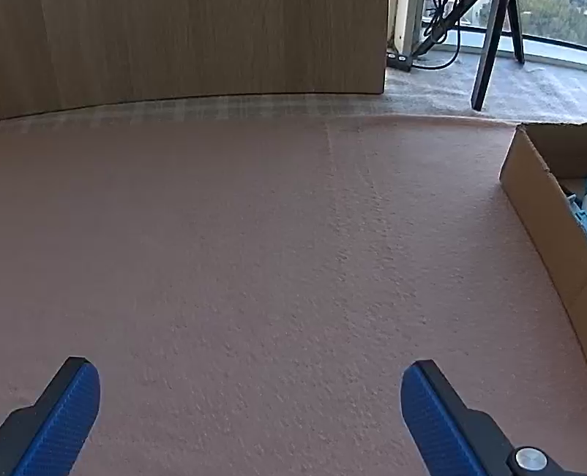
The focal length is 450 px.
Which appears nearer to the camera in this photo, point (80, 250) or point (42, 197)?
point (80, 250)

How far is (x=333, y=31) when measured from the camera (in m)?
0.451

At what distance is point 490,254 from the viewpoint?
34.3 centimetres

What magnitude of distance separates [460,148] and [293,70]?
0.651 ft

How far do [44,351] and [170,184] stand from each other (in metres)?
0.184

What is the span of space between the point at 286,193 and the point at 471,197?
0.168 metres

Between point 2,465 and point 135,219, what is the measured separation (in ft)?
1.042

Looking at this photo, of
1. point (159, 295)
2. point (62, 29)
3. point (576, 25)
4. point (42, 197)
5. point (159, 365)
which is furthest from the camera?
point (576, 25)

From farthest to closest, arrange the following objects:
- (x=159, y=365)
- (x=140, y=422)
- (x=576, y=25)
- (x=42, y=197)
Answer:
(x=576, y=25) > (x=42, y=197) > (x=159, y=365) > (x=140, y=422)

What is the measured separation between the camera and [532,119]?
19.03 inches

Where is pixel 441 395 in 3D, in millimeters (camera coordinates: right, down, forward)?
(34, 36, 95)

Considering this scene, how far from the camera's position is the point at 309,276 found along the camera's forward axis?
0.328 m

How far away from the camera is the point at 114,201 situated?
1.243 feet

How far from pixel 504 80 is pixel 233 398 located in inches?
21.09

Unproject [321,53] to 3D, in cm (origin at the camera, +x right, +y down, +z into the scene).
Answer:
(3.4, -20.2, 46.6)

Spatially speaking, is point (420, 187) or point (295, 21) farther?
point (295, 21)

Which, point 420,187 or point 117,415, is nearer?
point 117,415

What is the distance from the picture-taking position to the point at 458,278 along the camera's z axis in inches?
12.89

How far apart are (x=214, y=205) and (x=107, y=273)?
106 millimetres

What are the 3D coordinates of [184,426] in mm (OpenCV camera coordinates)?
(-65, 115, 252)

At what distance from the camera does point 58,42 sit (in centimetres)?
43.1

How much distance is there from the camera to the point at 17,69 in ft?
1.450

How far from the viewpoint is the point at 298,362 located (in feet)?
0.930
